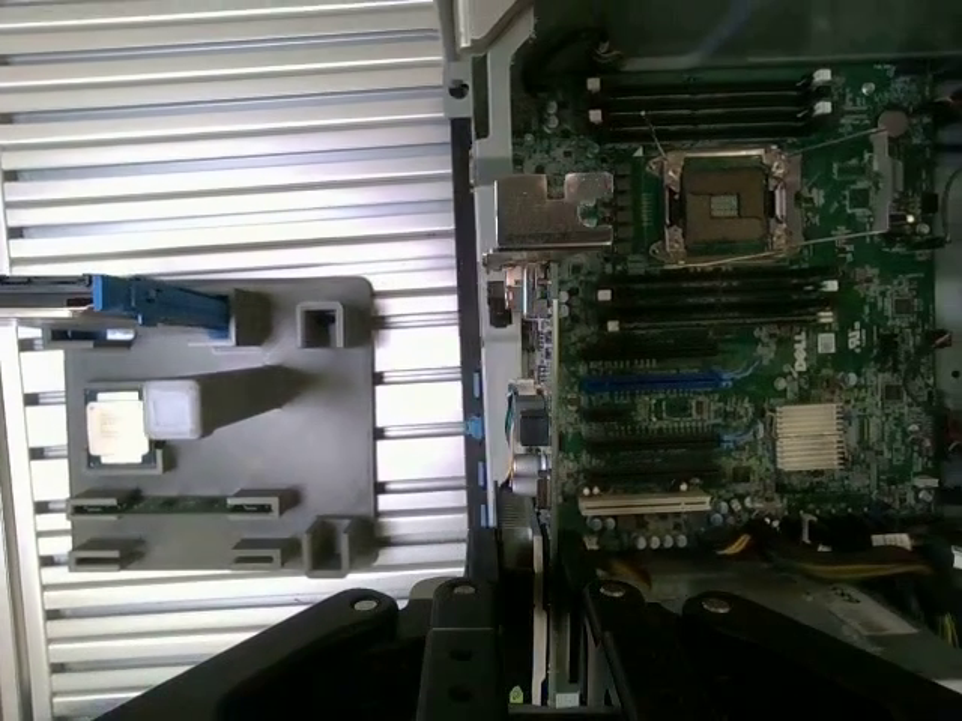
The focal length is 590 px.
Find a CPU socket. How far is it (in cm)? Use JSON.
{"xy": [729, 196], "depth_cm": 39.1}
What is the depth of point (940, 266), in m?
0.404
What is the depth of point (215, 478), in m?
0.416
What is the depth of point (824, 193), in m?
0.391
